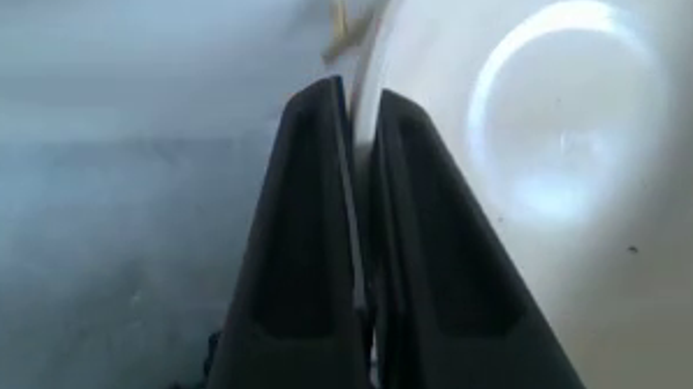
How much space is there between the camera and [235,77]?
64.2 cm

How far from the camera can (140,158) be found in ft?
3.256

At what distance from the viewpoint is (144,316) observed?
98.3 centimetres

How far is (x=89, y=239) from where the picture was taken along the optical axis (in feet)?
3.156

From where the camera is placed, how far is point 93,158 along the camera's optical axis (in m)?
0.971

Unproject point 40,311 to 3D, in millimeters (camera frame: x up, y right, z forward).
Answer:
(-147, -386, 936)

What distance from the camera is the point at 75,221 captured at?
957 mm

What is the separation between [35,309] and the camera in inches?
36.82

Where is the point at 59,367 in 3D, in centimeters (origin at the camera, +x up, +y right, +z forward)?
(-21.7, -36.3, 94.1)

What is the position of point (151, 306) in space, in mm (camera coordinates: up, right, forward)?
(-147, -257, 986)

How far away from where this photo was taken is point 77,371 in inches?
37.37

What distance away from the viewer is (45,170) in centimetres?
94.6
